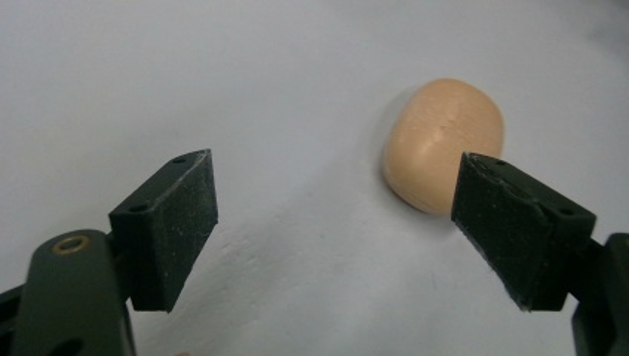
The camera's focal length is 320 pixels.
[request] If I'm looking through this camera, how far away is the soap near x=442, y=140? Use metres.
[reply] 0.163m
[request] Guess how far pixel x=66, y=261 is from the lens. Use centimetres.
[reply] 6.3cm
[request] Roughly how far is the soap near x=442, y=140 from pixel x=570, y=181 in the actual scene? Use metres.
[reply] 0.108m
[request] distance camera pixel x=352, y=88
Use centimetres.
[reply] 20.2cm
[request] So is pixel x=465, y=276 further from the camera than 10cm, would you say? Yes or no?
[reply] yes
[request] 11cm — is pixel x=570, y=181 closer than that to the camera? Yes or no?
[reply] no
